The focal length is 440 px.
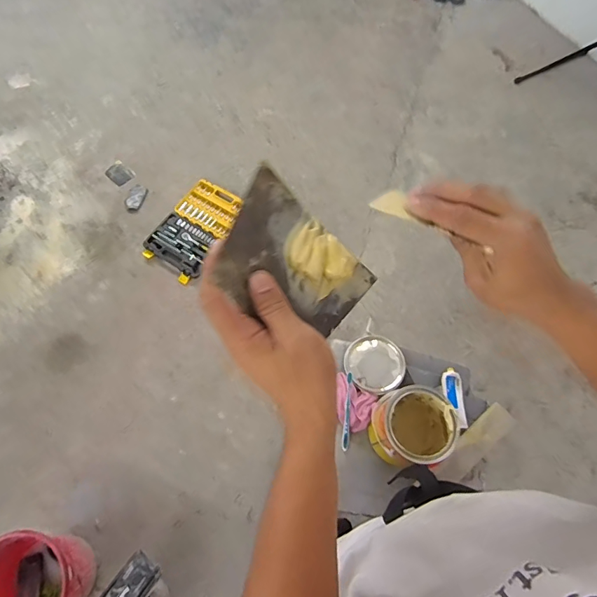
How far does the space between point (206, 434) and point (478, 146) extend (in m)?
1.72

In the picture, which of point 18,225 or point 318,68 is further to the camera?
point 318,68

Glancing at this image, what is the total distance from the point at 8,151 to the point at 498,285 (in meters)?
2.35

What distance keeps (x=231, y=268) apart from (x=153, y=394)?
1342 mm

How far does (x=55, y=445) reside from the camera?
1490 millimetres

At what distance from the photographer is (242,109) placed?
2.11m

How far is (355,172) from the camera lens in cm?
195.9

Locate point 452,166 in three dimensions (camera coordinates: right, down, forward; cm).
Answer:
(69.9, -60.0, 199.4)

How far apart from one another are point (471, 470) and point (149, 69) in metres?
2.33

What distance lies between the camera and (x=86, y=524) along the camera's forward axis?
54.96 inches

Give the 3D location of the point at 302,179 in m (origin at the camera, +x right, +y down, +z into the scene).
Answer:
(0.018, -0.546, 2.004)

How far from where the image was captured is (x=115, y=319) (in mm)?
1622

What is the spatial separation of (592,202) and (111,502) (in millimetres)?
2192

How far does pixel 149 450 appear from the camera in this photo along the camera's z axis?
1473mm

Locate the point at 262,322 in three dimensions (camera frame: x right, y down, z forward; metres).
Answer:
(-0.027, 0.018, 0.330)

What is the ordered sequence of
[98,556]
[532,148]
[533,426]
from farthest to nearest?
[532,148], [533,426], [98,556]

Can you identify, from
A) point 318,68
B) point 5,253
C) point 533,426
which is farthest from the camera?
point 318,68

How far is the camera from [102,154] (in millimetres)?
2028

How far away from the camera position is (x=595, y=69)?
2.23 meters

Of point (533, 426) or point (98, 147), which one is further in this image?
point (98, 147)

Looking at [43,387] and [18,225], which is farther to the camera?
[18,225]

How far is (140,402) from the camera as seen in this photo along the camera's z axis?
1.52m

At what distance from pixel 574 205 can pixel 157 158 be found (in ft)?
6.10
